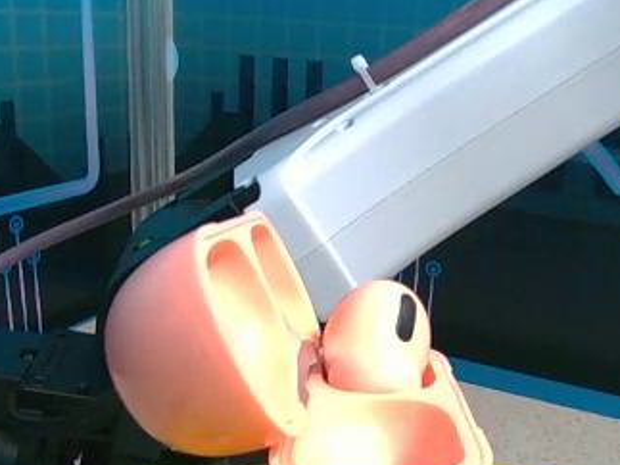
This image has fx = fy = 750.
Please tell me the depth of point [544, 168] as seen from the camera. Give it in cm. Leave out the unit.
24
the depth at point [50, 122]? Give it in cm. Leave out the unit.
81
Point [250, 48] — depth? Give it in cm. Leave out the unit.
85
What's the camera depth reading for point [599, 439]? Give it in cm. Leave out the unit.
64
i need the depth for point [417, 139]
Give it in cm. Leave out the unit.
24
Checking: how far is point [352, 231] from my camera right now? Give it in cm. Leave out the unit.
24
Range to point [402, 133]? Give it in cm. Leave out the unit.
23
